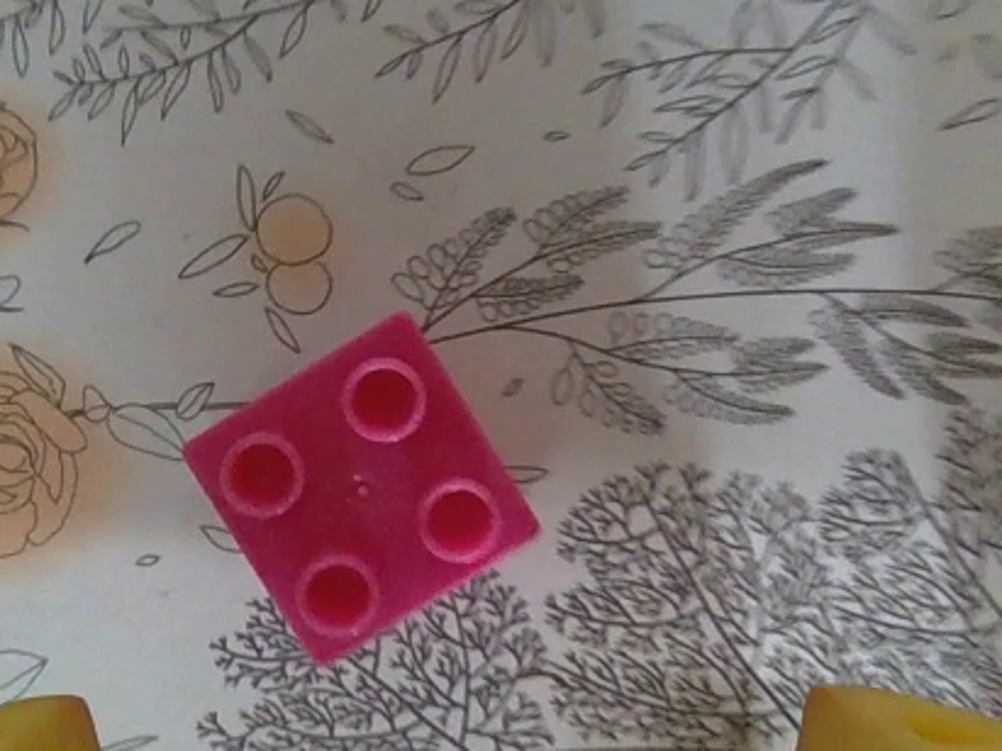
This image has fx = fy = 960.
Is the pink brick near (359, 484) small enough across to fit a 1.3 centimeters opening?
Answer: No
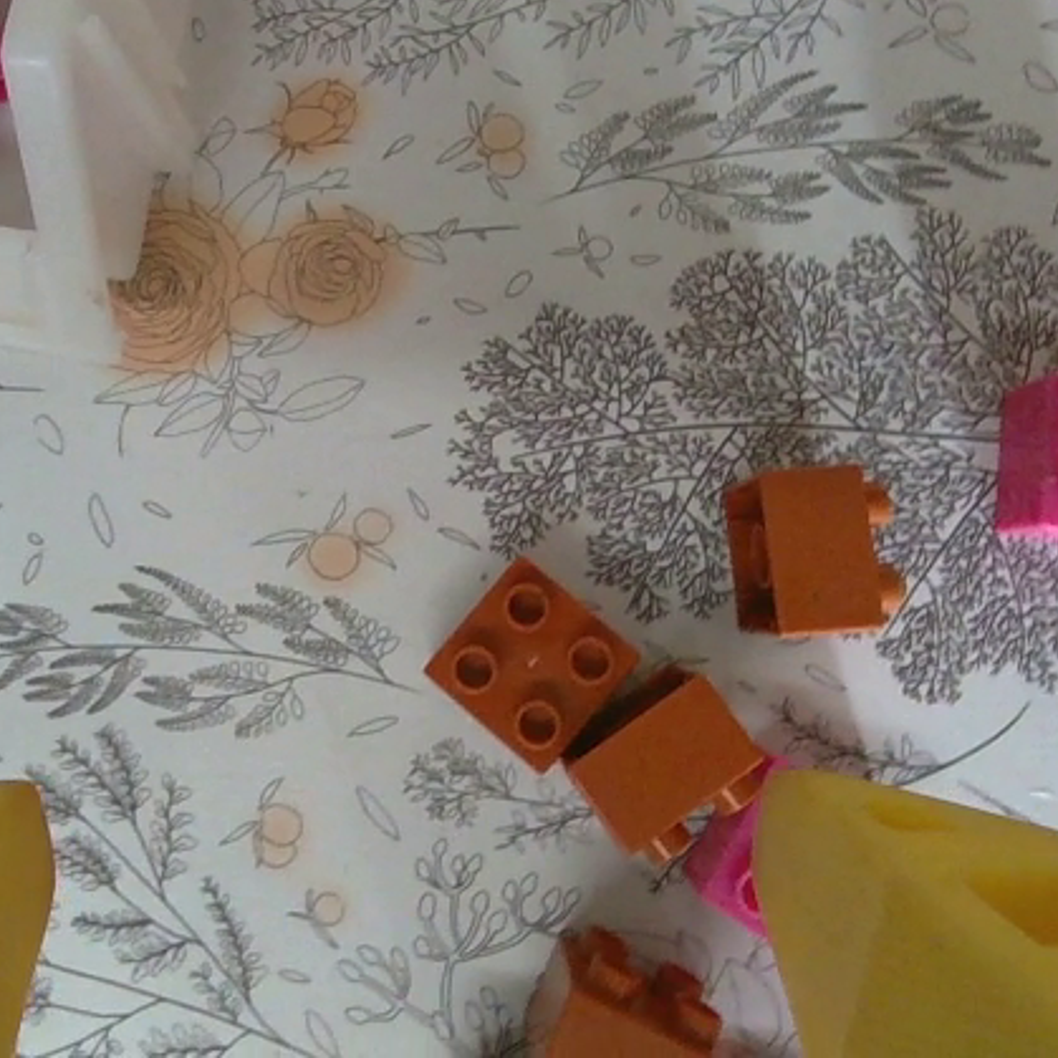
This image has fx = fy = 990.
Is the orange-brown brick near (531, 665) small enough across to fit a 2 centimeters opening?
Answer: No
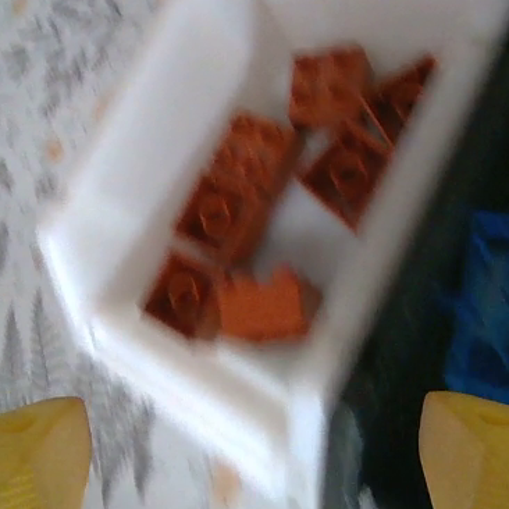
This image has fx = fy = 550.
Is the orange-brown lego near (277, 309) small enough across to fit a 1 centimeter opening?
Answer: No
